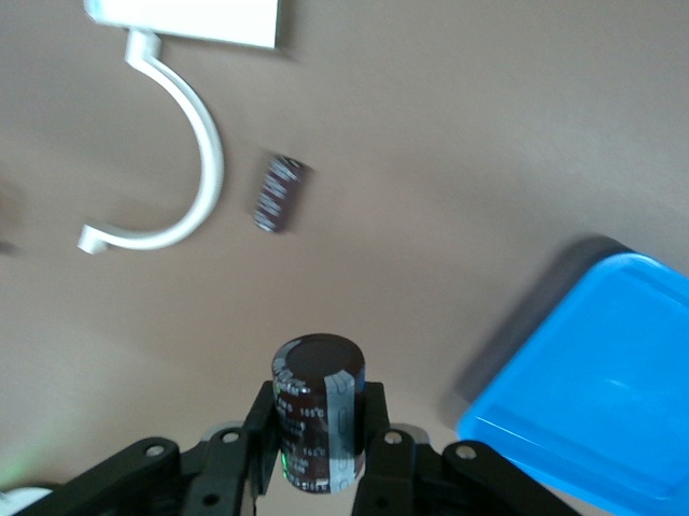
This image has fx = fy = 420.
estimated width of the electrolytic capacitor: 24 mm.
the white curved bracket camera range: 343 mm.
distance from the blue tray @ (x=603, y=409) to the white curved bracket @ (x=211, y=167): 473 mm.
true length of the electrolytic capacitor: 51 mm.
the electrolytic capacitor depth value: 125 mm.
